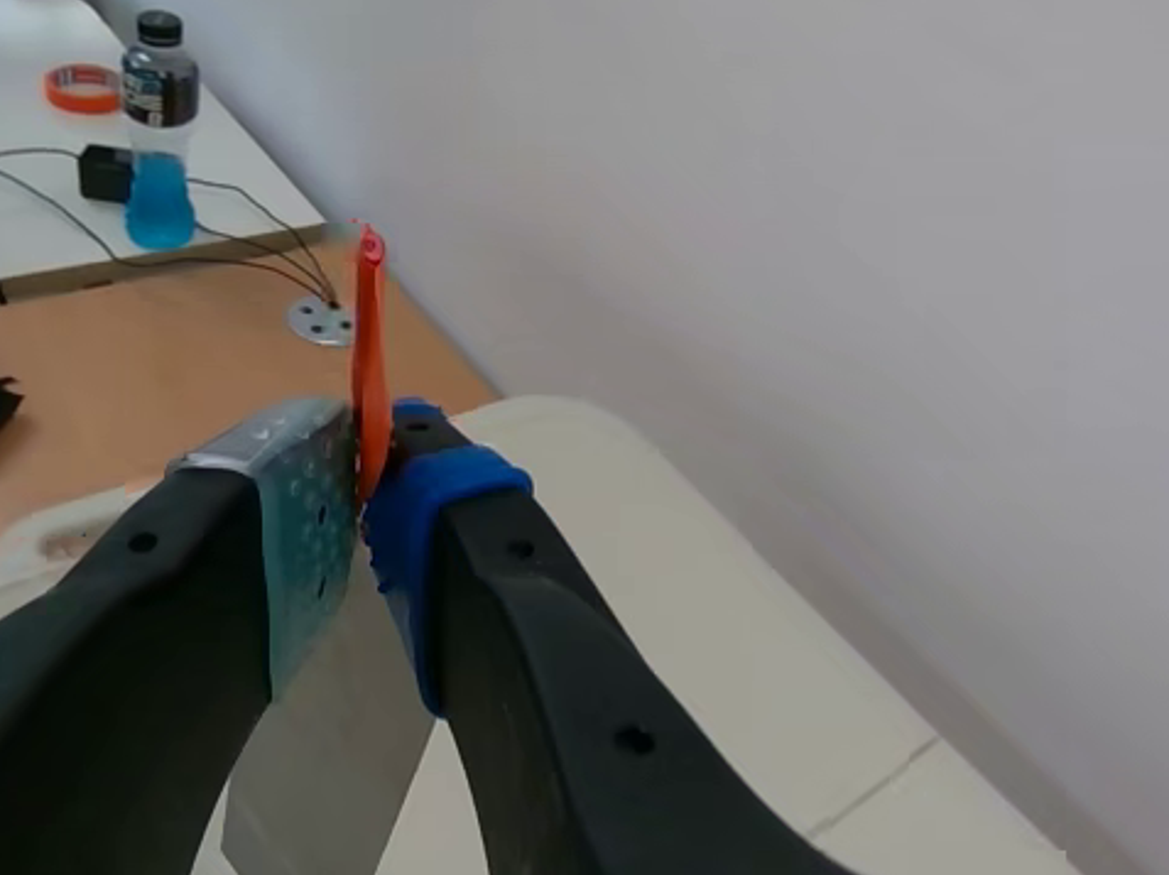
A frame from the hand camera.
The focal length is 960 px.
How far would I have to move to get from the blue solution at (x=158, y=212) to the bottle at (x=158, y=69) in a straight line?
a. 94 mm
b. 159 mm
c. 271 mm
b. 159 mm
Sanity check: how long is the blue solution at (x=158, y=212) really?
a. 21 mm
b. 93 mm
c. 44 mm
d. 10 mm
b. 93 mm
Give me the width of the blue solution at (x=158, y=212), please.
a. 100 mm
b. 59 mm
b. 59 mm
